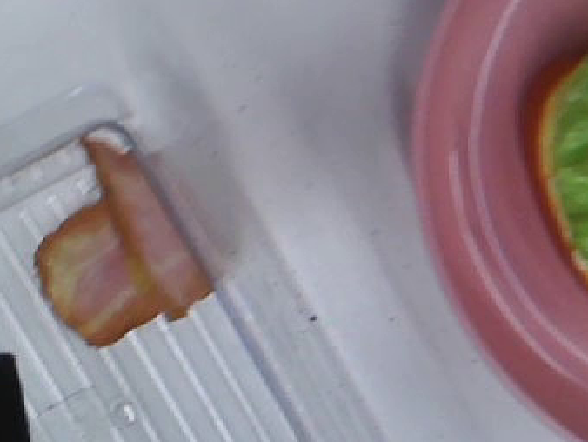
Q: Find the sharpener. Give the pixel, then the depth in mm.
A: no sharpener visible
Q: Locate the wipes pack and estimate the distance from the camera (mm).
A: wipes pack not visible
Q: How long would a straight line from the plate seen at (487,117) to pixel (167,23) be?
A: 108 mm
